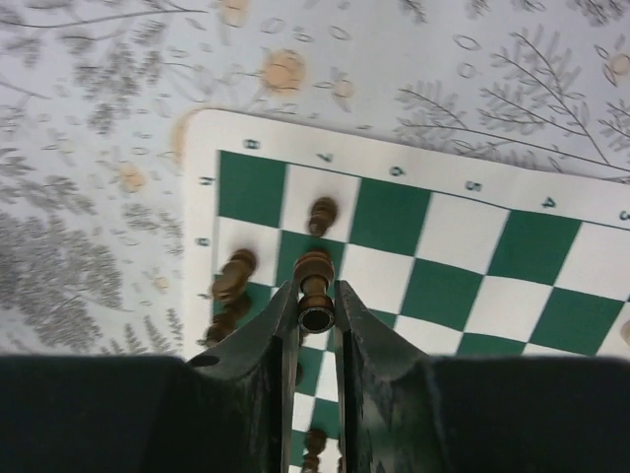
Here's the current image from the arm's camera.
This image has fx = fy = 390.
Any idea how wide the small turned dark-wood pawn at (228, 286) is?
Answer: approximately 0.6 inches
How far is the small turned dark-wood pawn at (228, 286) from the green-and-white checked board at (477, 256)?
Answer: approximately 5.1 inches
